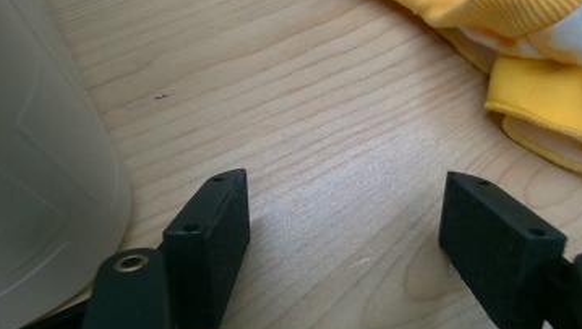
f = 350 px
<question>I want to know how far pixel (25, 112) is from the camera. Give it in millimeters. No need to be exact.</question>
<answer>71 mm</answer>
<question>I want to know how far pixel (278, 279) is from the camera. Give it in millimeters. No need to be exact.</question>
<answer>102 mm</answer>
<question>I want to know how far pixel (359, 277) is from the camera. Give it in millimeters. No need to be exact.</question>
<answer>101 mm</answer>
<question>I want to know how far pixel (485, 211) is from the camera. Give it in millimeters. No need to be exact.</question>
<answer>72 mm</answer>
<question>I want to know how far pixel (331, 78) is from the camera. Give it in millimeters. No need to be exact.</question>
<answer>142 mm</answer>
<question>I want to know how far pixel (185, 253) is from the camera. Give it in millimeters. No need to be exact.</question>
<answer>67 mm</answer>
